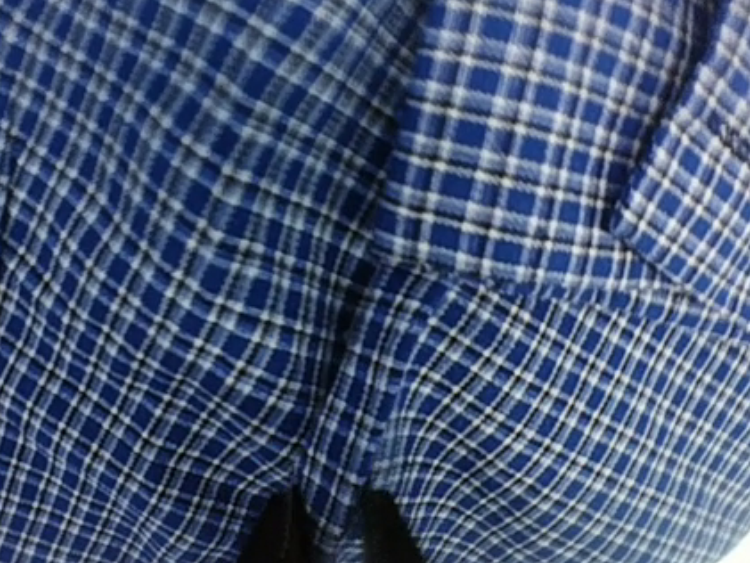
From the gripper's perspective, how far above or below its aim is the cloth @ (237, 134)?
1) 6.2 centimeters down
2) 6.2 centimeters up
2
Compute the distance along the gripper's forward axis from the finger tips to the cloth @ (237, 134).
1.4 centimeters.
Left or right of the claw is the cloth @ (237, 134)?
1) right
2) left
2
